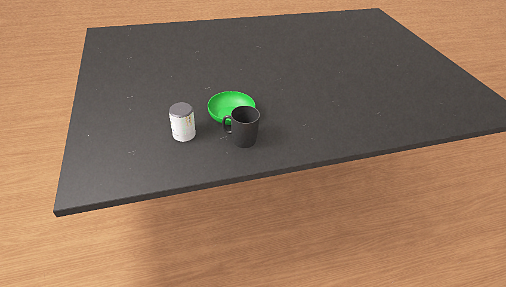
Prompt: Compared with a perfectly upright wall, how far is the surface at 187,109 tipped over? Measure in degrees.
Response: 89 deg

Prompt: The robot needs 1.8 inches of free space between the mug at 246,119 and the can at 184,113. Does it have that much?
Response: yes

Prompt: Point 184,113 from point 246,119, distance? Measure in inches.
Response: 8.1 inches

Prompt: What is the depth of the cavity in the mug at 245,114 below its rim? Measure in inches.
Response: 4.0 inches

